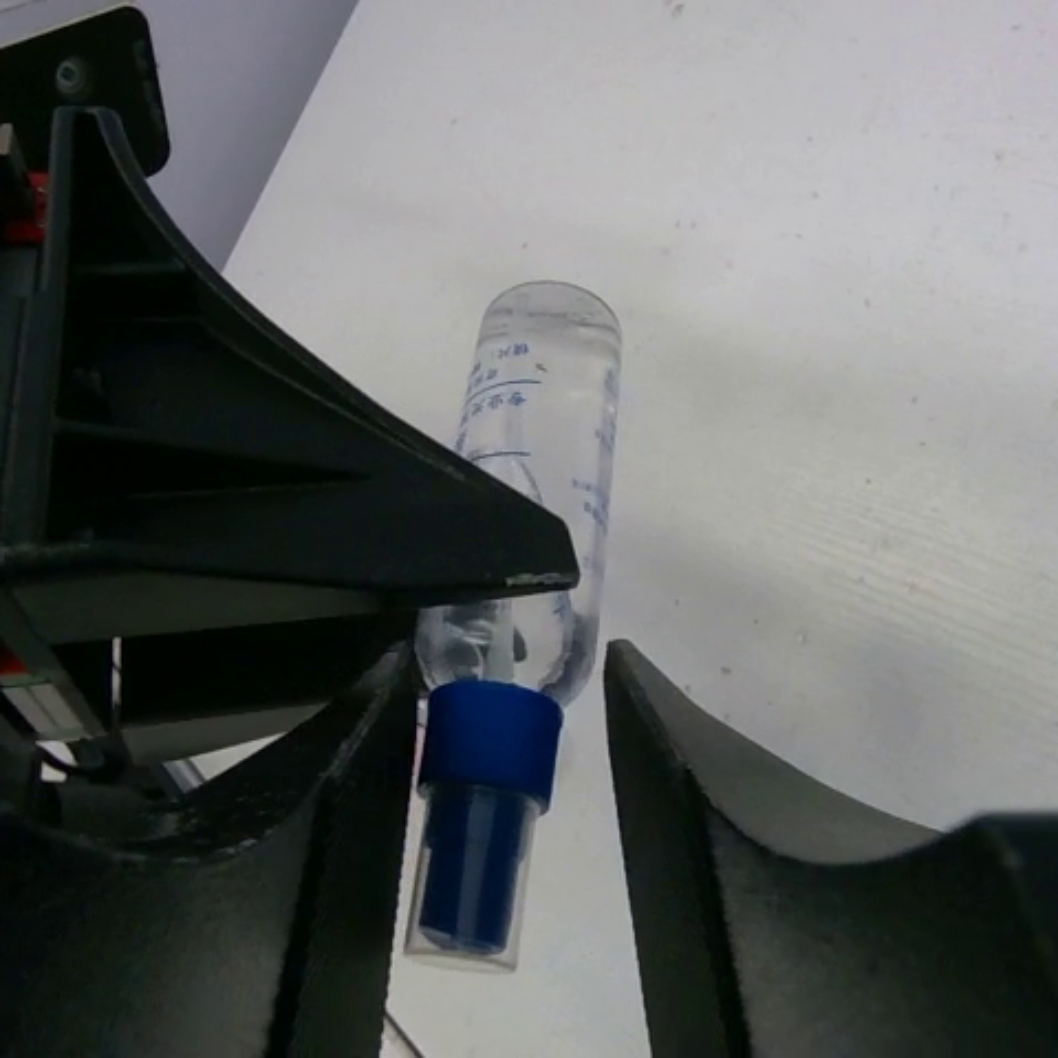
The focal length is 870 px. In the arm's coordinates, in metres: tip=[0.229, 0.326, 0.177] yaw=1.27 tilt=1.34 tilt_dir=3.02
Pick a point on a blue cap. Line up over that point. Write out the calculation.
Blue cap: at (494, 732)
Where the gripper would land: (511, 646)
Gap right in the image: about 0.004 m
Gap up in the image: about -0.017 m
Image right, in the arm's axes = (cos(yaw), sin(yaw)) = (cos(1.27), sin(1.27)) = (0.296, 0.955)
Image up, in the arm's axes = (-sin(yaw), cos(yaw)) = (-0.955, 0.296)
Move = gap right * image right + gap up * image up = 0.004 * (0.296, 0.955) + (-0.017) * (-0.955, 0.296) = (0.017, -0.001) m
Target = tip + move = (0.229, 0.326) + (0.017, -0.001) = (0.246, 0.325) m
Length of the move = sqrt(0.017^2 + (-0.001)^2) = 0.017 m
Lined up before moving (within 0.02 m)? 0.017 < 0.02, so yes
